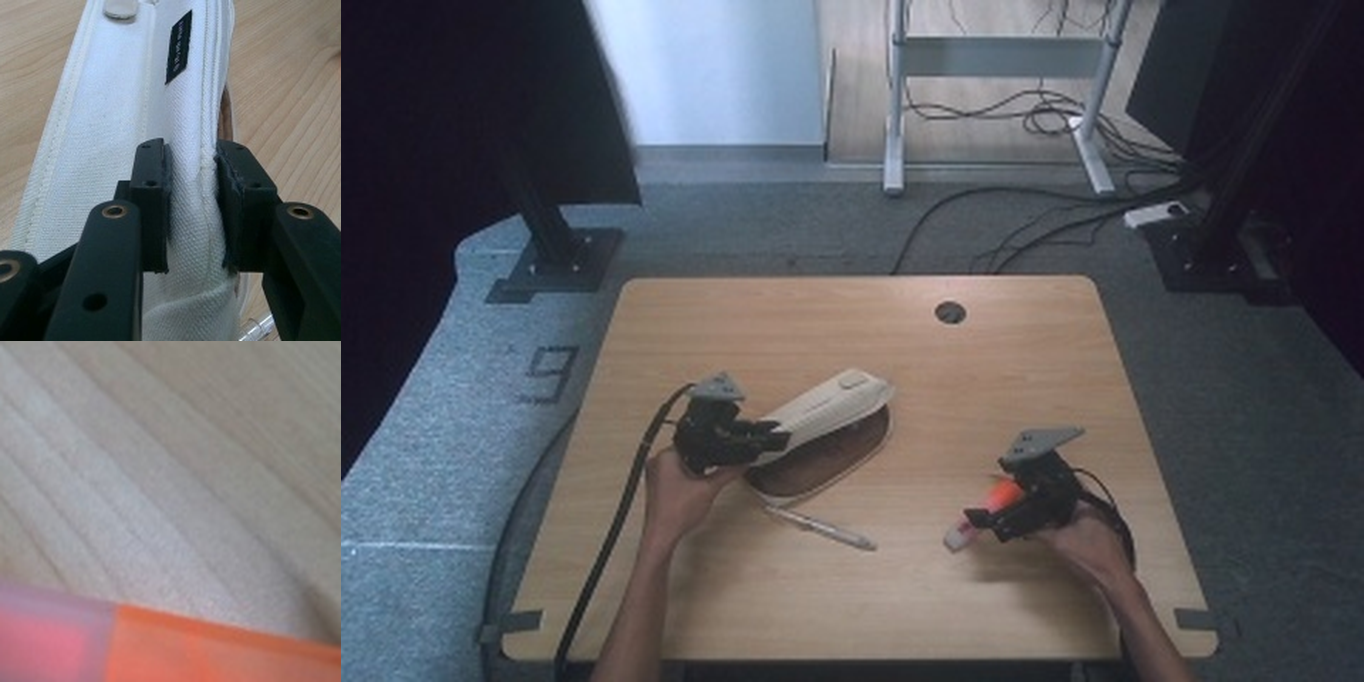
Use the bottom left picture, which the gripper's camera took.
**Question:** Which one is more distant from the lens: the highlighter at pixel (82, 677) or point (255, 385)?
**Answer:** point (255, 385)

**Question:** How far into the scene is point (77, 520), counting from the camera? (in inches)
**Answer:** 4.8

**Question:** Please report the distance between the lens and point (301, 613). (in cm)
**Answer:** 11.9

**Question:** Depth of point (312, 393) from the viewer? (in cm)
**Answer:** 14.0

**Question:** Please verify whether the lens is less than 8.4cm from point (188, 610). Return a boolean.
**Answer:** False

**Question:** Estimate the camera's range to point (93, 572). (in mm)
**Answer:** 118

